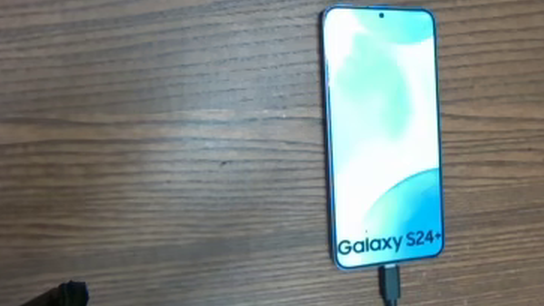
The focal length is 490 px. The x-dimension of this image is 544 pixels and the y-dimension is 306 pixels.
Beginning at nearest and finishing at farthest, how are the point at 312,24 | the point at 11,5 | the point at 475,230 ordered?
the point at 11,5
the point at 312,24
the point at 475,230

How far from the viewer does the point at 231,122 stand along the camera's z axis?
0.919 ft

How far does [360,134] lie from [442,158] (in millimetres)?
59

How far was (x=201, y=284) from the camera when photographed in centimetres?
27.9

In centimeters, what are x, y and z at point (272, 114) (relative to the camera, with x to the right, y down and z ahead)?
(0.1, -2.2, 28.5)

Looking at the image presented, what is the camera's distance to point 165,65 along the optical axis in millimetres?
272

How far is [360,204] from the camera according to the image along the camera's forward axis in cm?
29.0

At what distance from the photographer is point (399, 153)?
29.4 centimetres

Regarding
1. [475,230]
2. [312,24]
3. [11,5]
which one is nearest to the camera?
[11,5]

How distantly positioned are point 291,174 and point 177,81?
0.272 ft

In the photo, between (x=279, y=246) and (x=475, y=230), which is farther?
(x=475, y=230)

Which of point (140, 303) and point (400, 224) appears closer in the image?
point (140, 303)

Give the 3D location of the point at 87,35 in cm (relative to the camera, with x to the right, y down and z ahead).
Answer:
(-9.5, -6.1, 26.3)

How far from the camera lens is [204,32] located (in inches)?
10.85

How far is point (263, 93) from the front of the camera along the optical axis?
0.28 metres

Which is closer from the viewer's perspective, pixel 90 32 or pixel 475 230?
pixel 90 32

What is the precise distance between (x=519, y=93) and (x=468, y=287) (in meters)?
0.14

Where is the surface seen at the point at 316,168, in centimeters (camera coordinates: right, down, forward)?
(2.8, 0.9, 29.1)

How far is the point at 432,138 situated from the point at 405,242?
2.63 inches

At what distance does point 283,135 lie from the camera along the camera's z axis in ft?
0.94

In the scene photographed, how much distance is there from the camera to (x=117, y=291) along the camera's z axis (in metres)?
0.27

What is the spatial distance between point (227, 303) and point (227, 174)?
73 millimetres

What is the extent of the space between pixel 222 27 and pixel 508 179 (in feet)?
0.71
